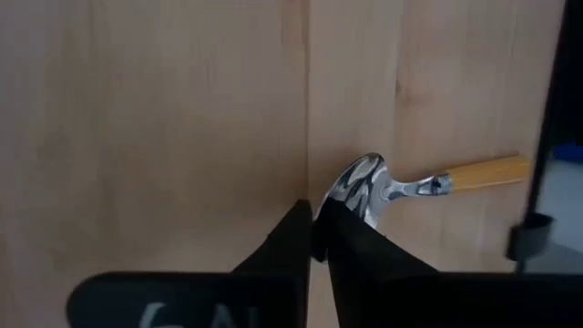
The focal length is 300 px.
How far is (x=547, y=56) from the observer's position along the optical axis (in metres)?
0.180

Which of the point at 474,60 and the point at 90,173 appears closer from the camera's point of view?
the point at 90,173

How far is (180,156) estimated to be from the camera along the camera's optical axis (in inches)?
3.53

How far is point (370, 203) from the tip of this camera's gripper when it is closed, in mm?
26

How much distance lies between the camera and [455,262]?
0.178 metres

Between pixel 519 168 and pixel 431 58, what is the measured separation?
97mm

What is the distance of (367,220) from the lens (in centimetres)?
12.3

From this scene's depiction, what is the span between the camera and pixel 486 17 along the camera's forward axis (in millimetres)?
145

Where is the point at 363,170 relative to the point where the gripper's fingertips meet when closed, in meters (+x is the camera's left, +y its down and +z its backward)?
(-0.018, -0.017, -0.008)

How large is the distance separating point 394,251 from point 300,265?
23 millimetres

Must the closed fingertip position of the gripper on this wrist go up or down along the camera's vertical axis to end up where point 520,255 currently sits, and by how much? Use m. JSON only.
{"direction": "down", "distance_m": 0.045}

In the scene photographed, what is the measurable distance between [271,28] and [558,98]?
0.215m

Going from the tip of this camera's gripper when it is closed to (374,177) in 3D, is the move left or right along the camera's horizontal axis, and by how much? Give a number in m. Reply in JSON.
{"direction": "right", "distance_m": 0.023}

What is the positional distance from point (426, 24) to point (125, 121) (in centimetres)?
12.4

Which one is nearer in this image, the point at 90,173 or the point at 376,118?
the point at 90,173

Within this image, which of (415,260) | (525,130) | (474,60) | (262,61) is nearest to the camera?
(415,260)

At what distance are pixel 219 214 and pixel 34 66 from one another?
2.44 inches

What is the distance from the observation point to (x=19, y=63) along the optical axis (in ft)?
0.225

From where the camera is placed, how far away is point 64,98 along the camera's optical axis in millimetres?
74

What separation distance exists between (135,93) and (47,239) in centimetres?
4.5

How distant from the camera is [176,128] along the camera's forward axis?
0.087 meters

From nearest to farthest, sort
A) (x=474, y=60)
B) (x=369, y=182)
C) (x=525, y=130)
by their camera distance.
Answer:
(x=369, y=182) < (x=474, y=60) < (x=525, y=130)

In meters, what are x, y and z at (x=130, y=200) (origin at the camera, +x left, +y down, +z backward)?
(0.047, 0.010, -0.085)

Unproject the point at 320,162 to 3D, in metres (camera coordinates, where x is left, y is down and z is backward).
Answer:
(-0.010, -0.002, -0.114)

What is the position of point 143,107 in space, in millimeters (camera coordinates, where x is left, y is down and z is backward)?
(42, -17, -82)

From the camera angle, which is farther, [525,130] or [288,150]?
[525,130]

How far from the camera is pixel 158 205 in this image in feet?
0.293
